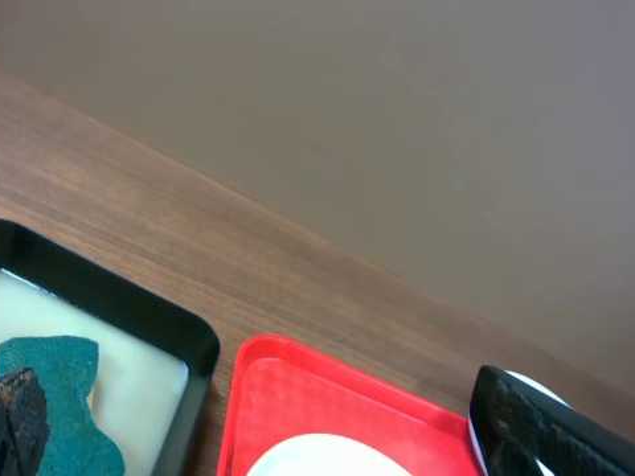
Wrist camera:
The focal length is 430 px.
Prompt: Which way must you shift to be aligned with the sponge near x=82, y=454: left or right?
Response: left

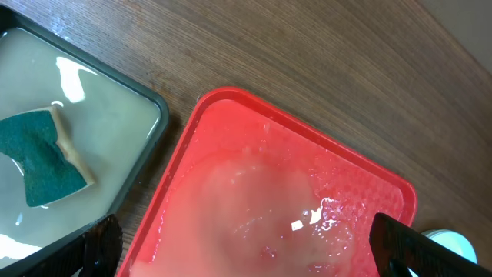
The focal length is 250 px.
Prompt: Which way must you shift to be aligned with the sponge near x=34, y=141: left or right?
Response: left

